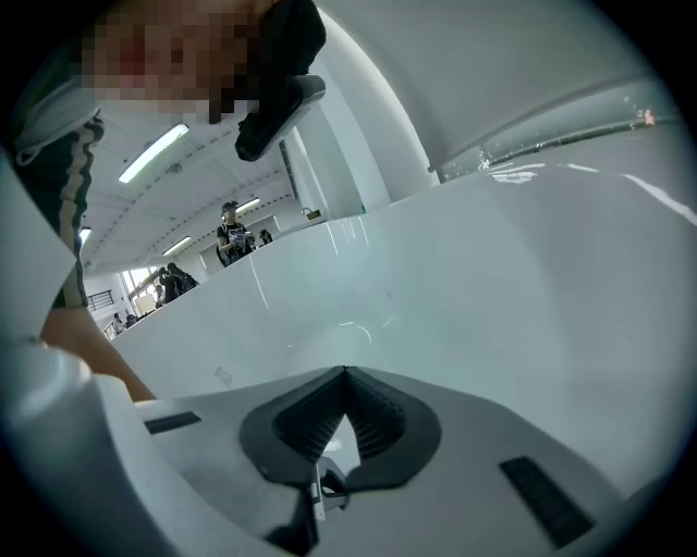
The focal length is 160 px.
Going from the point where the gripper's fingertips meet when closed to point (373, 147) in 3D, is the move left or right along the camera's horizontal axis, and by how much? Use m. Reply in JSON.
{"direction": "right", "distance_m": 0.071}

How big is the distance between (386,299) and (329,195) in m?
1.541

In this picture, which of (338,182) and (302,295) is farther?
(338,182)

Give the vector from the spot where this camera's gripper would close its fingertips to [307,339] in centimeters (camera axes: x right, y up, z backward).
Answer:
(-19.0, -23.1, -62.4)

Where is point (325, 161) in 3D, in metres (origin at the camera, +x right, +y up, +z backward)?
(-0.219, 1.046, -1.264)

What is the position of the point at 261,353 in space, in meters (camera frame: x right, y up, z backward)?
(-0.346, -0.290, -0.571)

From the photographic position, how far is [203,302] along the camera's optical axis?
0.425 m

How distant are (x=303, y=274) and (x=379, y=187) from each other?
1.793 feet

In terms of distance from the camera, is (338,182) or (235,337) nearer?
(235,337)

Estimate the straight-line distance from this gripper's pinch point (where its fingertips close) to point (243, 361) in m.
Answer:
0.559

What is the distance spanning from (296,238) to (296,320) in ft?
1.401

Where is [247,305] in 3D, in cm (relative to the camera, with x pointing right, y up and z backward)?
(-43.7, -11.0, -63.4)

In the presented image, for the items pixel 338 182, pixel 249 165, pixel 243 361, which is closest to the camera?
pixel 243 361

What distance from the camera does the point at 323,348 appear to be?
635mm

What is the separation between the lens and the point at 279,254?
80.6cm

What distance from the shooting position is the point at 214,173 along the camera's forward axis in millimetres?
2197

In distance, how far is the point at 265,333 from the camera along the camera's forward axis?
641 mm

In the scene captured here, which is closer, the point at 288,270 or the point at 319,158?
the point at 288,270

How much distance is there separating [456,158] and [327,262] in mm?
636

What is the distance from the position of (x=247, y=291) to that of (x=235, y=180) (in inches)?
142.12

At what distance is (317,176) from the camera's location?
1730 mm

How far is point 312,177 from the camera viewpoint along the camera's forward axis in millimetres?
1834

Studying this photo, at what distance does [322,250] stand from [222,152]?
280.5cm

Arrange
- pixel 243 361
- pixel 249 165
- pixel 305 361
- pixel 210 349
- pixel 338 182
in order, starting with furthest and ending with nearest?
pixel 249 165, pixel 338 182, pixel 305 361, pixel 243 361, pixel 210 349

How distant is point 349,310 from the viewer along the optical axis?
74.7 centimetres

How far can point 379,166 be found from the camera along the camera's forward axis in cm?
39.3

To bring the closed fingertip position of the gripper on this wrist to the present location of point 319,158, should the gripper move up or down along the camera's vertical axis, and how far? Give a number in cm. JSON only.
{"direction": "up", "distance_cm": 122.6}
